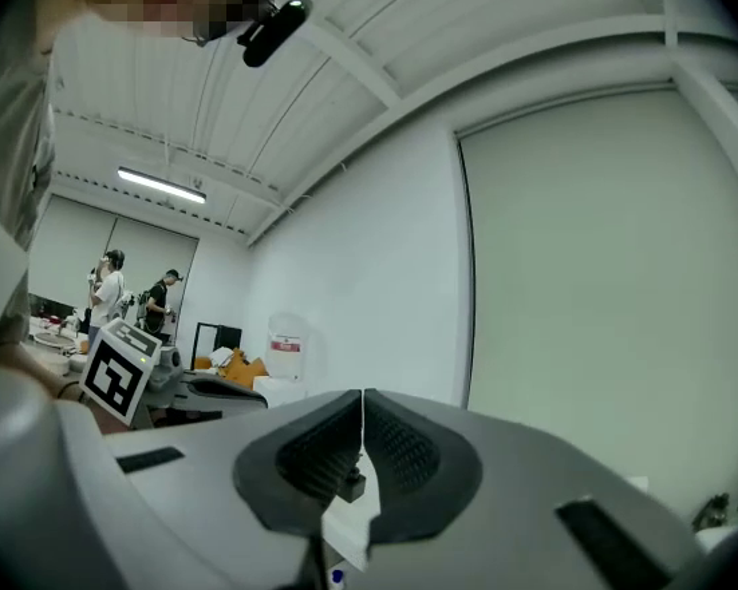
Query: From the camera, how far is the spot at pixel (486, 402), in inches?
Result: Looks like 28.2 inches.
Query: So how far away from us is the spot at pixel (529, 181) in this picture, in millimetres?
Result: Close to 742 millimetres.
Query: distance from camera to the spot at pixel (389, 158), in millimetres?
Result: I'd estimate 1278 millimetres.
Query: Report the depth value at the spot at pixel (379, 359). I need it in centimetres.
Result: Somewhere near 97.1 centimetres.
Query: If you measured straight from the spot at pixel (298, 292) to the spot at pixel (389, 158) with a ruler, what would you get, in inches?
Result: Somewhere around 52.2 inches.
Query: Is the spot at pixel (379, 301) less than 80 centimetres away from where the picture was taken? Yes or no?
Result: No
